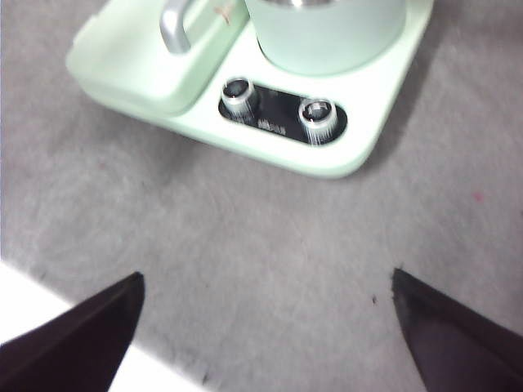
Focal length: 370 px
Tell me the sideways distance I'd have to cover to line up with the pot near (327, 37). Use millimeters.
right 50mm
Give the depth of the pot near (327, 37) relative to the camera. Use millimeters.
roughly 316mm
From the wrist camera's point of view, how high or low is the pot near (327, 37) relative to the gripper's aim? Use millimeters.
up 83mm
